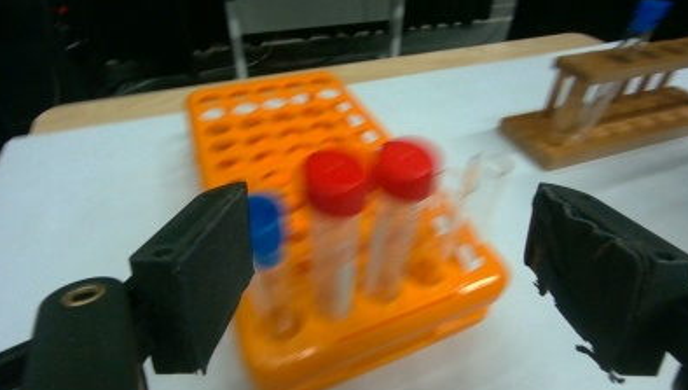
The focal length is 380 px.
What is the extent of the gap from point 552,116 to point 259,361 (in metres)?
0.336

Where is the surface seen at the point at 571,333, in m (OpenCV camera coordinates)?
(0.126, 0.076, 0.204)

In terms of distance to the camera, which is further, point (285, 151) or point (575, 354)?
point (285, 151)

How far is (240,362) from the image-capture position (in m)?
0.192

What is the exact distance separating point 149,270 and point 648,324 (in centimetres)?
8.6

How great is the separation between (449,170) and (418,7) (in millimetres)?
2287

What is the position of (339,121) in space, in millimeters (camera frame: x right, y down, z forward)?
(-3, -53, 273)

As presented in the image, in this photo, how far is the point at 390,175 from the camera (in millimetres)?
113

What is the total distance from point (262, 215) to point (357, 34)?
240.1 cm

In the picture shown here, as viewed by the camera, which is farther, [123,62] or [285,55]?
[285,55]

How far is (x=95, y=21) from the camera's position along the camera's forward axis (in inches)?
65.78

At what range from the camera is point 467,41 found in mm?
2295

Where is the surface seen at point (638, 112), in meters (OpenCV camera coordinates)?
(0.292, -0.082, 0.365)

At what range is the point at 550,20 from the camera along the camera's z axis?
4.207 ft

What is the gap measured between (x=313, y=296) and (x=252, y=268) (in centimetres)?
6.6

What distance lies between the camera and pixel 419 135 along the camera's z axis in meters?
0.351

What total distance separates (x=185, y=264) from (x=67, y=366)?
20mm

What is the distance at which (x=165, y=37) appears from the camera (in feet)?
5.066

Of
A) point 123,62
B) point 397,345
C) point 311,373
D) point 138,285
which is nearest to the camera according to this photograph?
point 138,285

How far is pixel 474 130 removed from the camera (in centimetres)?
35.9

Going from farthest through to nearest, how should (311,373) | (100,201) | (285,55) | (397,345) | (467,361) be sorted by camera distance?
(285,55) → (100,201) → (467,361) → (397,345) → (311,373)

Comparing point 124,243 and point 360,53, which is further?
point 360,53

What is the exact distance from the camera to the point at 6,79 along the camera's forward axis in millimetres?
1088
